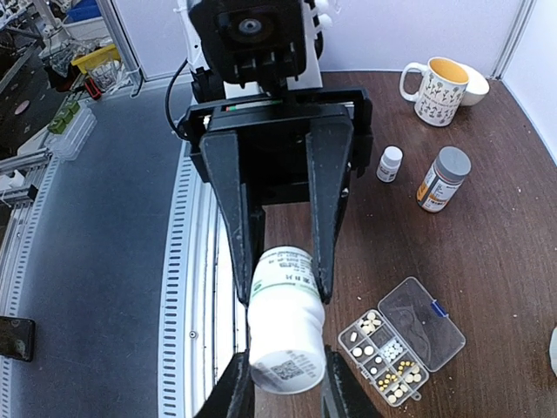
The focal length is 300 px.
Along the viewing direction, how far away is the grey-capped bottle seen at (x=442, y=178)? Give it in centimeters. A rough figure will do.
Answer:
37
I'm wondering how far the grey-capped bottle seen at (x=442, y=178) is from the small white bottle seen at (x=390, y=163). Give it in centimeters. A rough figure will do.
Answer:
9
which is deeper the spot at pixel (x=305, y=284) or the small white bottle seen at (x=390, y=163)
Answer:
small white bottle seen at (x=390, y=163)
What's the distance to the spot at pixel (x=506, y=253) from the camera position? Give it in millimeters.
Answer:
394
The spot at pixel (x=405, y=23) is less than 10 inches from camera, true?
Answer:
no
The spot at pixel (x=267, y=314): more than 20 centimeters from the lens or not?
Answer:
no
